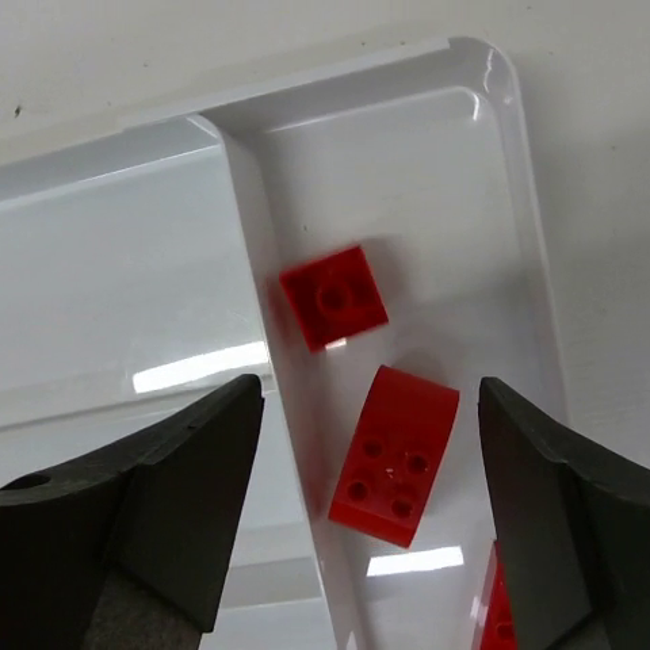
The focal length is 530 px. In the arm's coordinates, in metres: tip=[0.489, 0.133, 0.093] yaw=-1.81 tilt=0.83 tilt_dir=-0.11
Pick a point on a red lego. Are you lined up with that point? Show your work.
Red lego: pixel (408, 413)
Going straight down, the gripper lands at: (390, 368)
Offset right in the image: about 0.008 m
Offset up in the image: about -0.015 m
Image right, in the arm's axes = (cos(yaw), sin(yaw)) = (cos(-1.81), sin(-1.81)) = (-0.237, -0.972)
Image up, in the arm's axes = (-sin(yaw), cos(yaw)) = (0.972, -0.237)
Move = offset right * image right + offset up * image up = 0.008 * (-0.237, -0.972) + (-0.015) * (0.972, -0.237) = (-0.016, -0.004) m
New position = tip + move = (0.489, 0.133) + (-0.016, -0.004) = (0.473, 0.129) m
Distance to move = sqrt((-0.016)^2 + (-0.004)^2) = 0.016 m
Lined up (within 0.02 m)? 0.016 < 0.02, so yes
